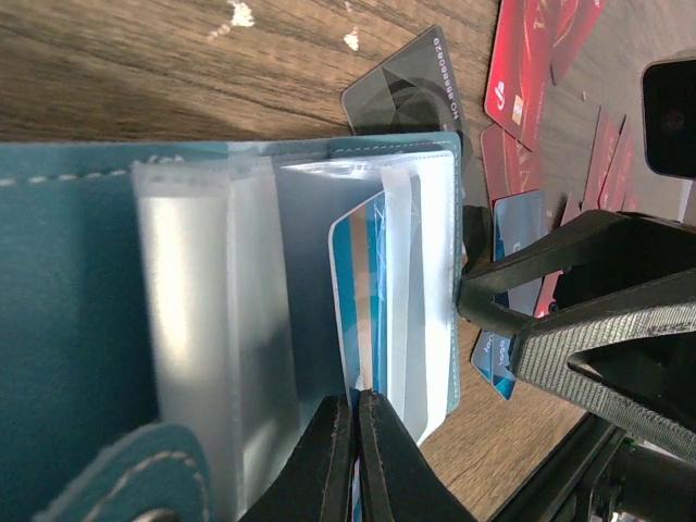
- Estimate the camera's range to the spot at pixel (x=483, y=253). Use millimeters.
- 175 mm.
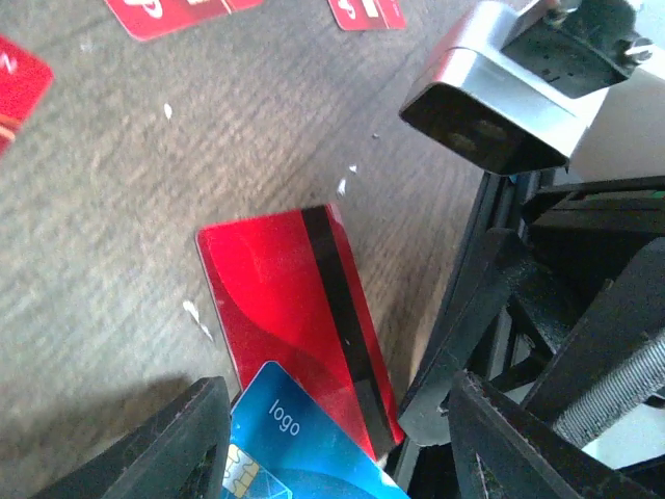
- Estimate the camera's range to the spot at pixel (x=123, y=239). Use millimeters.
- 92 mm.
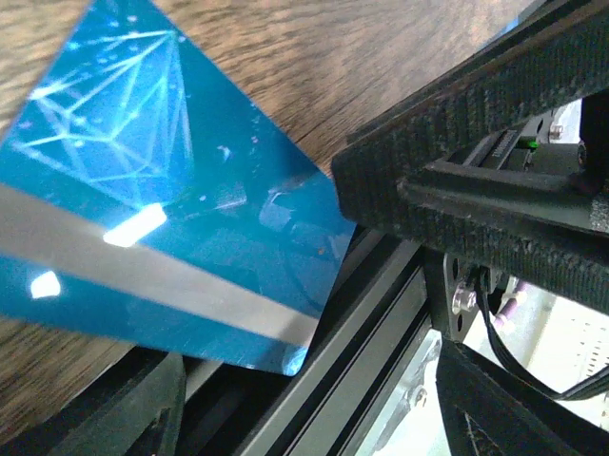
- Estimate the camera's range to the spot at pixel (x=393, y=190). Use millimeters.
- 75 mm.
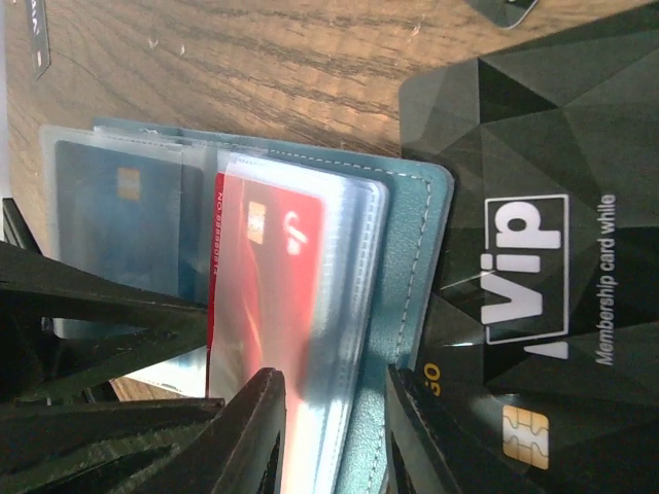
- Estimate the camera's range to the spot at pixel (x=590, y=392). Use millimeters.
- 71 mm.
